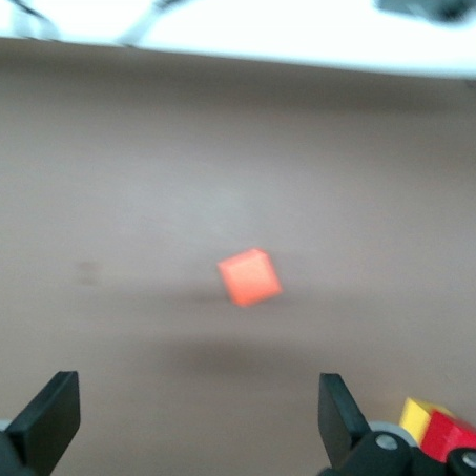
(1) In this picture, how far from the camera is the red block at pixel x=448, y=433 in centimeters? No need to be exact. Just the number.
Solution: 42
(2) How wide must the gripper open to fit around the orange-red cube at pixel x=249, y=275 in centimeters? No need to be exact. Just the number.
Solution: 6
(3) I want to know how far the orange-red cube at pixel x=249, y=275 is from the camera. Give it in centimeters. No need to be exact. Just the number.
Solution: 45
